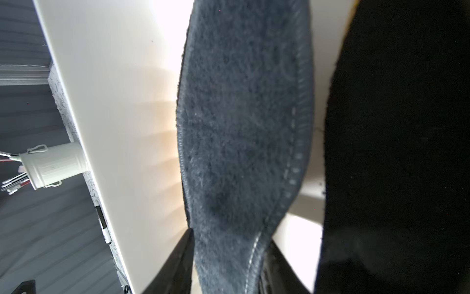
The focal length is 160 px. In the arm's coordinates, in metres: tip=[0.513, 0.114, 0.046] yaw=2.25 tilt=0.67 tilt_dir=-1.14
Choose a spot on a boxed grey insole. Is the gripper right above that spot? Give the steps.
Boxed grey insole: at (241, 127)
Where the gripper would land: (228, 238)
Error right in the picture ~ 0.004 m
Error up in the picture ~ 0.061 m
Picture right, in the arm's axes = (cos(yaw), sin(yaw)) = (cos(2.25), sin(2.25)) = (-0.628, 0.778)
Picture up, in the arm's axes = (-sin(yaw), cos(yaw)) = (-0.778, -0.628)
Move = error right * picture right + error up * picture up = 0.004 * (-0.628, 0.778) + 0.061 * (-0.778, -0.628) = (-0.050, -0.035) m
Goal = tip + move = (0.513, 0.114) + (-0.050, -0.035) = (0.463, 0.079) m
Length of the move = sqrt((-0.050)**2 + (-0.035)**2) = 0.061 m
Lined up (within 0.02 m)? 0.061 >= 0.02, so no
